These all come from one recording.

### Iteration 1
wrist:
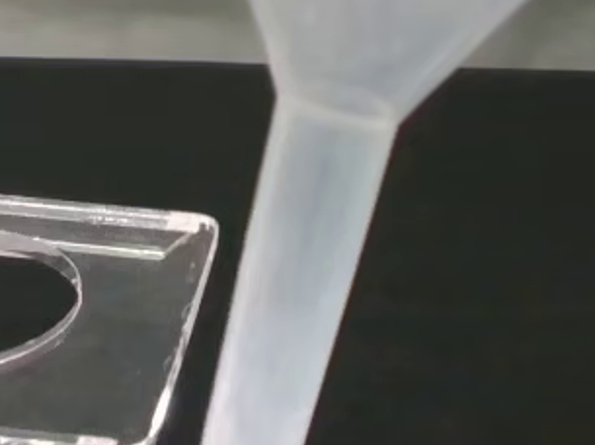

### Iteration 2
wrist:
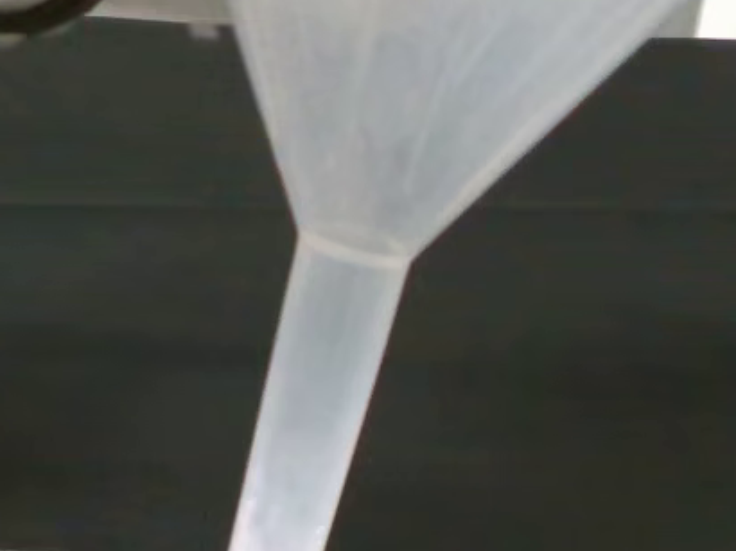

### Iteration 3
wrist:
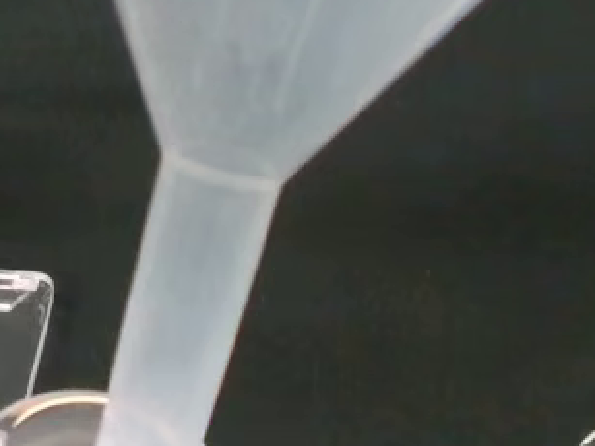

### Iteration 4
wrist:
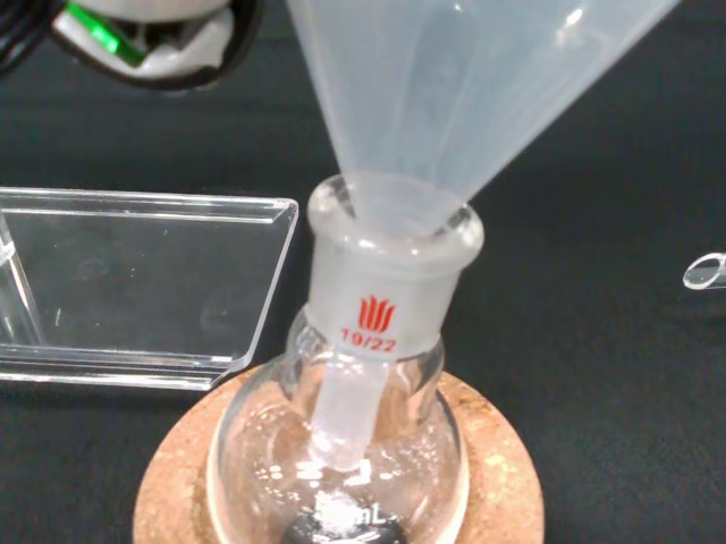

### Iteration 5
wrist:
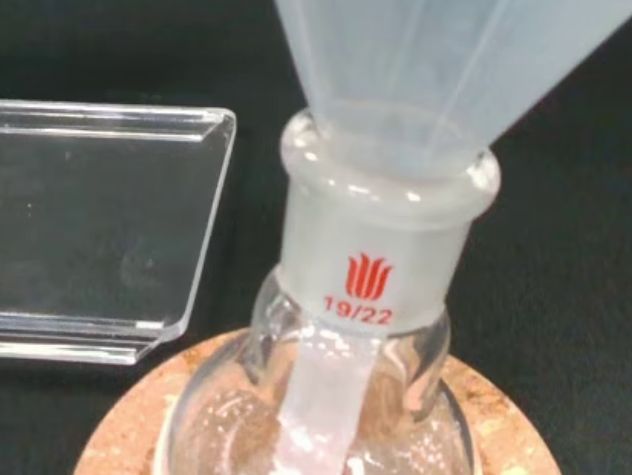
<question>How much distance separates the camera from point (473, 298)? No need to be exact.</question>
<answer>228 mm</answer>
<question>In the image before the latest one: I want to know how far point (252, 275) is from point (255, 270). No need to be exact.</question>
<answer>4 mm</answer>
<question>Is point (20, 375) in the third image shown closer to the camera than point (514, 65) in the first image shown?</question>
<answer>Yes</answer>
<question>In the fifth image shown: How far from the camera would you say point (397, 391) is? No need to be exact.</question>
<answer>126 mm</answer>
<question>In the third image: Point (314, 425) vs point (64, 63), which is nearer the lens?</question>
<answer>Point (314, 425)</answer>
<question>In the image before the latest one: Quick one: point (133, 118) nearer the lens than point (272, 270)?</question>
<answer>No</answer>
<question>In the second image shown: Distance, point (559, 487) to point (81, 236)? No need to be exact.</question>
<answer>229 mm</answer>
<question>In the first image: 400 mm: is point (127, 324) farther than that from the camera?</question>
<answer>No</answer>
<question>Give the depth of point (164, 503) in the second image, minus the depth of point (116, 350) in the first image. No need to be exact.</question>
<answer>108 mm</answer>
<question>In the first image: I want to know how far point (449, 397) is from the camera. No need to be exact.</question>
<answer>504 mm</answer>
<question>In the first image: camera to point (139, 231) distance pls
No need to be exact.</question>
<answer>234 mm</answer>
